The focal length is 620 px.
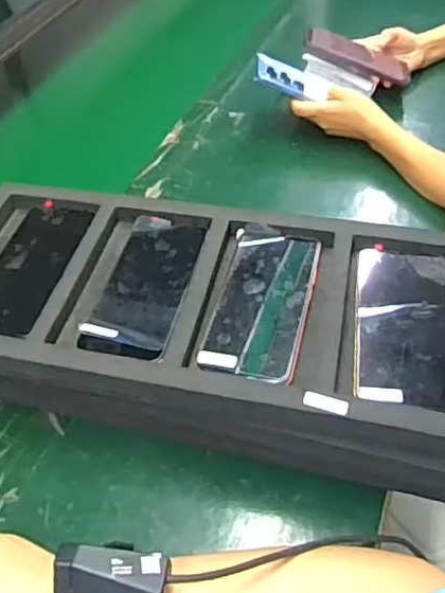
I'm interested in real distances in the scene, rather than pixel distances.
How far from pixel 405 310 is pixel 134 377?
0.23 meters

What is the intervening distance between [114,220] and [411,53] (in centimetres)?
60.6

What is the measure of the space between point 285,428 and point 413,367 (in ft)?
0.36

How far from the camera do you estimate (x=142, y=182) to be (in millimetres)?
815

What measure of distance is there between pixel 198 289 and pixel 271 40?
0.77 meters

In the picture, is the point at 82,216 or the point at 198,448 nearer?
the point at 198,448

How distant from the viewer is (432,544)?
108.3 cm

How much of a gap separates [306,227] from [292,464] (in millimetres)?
219

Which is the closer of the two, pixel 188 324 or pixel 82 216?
pixel 188 324

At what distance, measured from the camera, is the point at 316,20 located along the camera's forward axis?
1.47 m

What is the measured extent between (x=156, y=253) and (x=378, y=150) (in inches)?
15.54

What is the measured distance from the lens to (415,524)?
3.563ft

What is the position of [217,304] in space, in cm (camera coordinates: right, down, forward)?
(-0.4, 0.7, 53.8)

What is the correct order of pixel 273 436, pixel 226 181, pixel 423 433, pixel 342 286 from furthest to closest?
pixel 226 181 → pixel 342 286 → pixel 273 436 → pixel 423 433

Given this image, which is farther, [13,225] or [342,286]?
[13,225]

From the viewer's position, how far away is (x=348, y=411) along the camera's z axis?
1.473ft

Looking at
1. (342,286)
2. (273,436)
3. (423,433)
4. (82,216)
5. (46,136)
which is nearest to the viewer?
(423,433)

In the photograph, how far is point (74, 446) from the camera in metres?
0.54

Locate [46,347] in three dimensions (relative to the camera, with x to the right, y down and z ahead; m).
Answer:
(-0.143, 0.042, 0.497)

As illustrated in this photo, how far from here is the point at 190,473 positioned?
519mm

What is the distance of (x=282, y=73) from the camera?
33.52 inches

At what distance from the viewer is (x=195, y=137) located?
87.9 cm

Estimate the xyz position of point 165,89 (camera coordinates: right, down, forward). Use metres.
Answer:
(-0.246, -0.897, 2.679)
